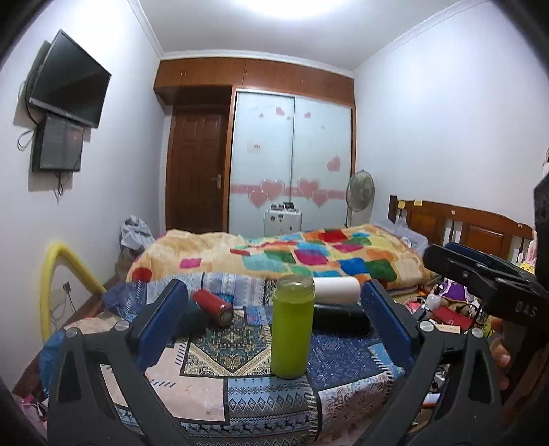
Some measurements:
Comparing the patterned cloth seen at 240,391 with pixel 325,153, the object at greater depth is pixel 325,153.
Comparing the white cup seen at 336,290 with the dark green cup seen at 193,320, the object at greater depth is the white cup.
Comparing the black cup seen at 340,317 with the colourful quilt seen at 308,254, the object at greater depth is the colourful quilt.
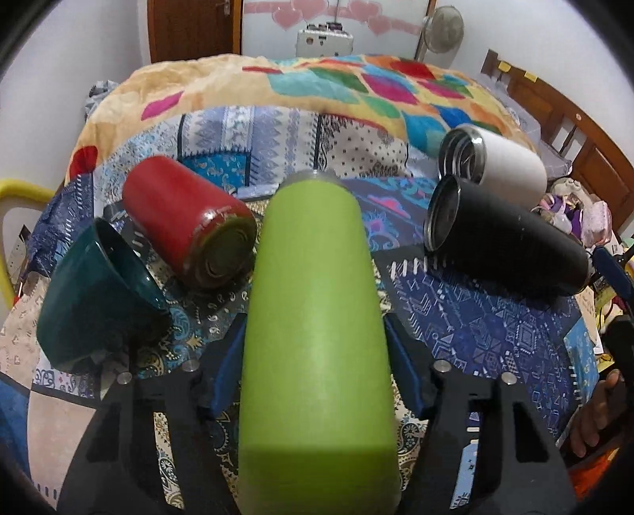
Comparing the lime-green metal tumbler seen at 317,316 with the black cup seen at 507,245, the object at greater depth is the black cup.
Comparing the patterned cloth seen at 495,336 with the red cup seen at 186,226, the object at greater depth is the patterned cloth.
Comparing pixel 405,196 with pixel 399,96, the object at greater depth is pixel 399,96.
